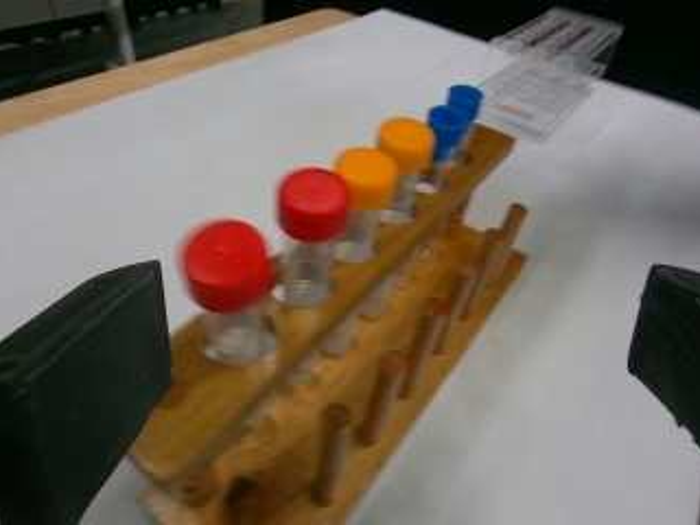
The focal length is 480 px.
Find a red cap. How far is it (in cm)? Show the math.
Pixel: (313, 189)
Opposite edges: (313, 169), (313, 241)
Size in pixels = 241 - 169 = 72 px
Real size ≈ 2.1 cm
Distance from the camera = focal length × real size / size in pixels = 480 × 2.1 / 72 = 14.0 cm
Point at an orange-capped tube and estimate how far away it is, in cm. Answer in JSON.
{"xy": [403, 136], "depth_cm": 17.2}
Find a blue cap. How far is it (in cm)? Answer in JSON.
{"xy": [449, 123], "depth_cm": 20.0}
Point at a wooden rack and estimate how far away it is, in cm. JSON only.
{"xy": [252, 453], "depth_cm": 19.4}
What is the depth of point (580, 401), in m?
0.245
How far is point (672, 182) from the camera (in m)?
0.416
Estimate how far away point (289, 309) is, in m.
0.160
